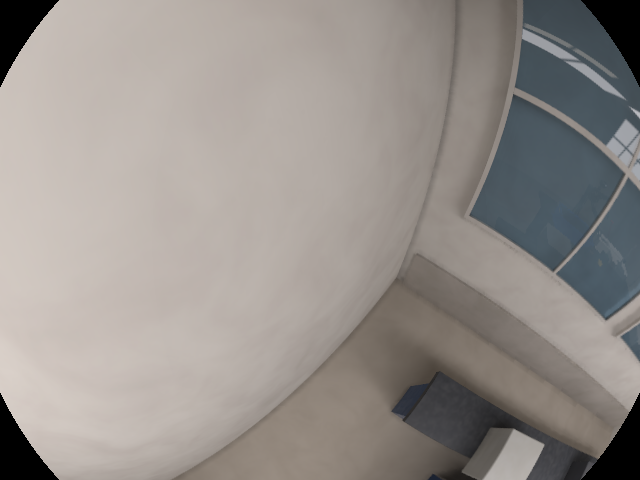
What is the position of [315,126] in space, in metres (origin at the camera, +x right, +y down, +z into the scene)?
(-0.008, -0.212, 0.361)

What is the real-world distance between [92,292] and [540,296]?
222.4cm

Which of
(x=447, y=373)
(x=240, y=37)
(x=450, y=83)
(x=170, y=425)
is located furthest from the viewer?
(x=447, y=373)

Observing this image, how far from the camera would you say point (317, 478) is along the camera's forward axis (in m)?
1.004

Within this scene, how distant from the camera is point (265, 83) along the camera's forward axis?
9.58 inches

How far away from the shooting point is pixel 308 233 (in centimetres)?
52.7

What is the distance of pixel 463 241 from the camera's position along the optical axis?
1.377 metres

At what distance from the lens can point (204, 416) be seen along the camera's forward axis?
0.601 metres

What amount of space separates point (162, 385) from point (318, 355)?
1.227 m

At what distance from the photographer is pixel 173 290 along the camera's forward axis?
0.979 feet

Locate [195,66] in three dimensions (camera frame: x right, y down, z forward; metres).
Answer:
(-0.147, -0.205, 0.162)

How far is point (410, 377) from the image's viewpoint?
5.172ft

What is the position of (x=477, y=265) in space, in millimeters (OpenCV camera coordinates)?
(1259, 204, 1379)

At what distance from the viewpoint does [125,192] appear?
0.178m

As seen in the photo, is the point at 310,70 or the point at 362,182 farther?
the point at 362,182

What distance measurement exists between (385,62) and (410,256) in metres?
1.803

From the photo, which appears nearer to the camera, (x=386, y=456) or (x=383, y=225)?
(x=383, y=225)

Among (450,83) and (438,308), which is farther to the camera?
(438,308)

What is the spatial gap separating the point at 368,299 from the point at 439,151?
1.215 meters

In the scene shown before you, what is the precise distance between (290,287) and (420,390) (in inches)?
57.03

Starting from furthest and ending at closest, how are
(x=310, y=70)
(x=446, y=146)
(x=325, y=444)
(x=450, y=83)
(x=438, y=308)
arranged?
(x=438, y=308) > (x=325, y=444) > (x=446, y=146) > (x=450, y=83) > (x=310, y=70)

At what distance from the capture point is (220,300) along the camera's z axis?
401 mm

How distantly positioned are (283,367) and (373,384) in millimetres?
1124
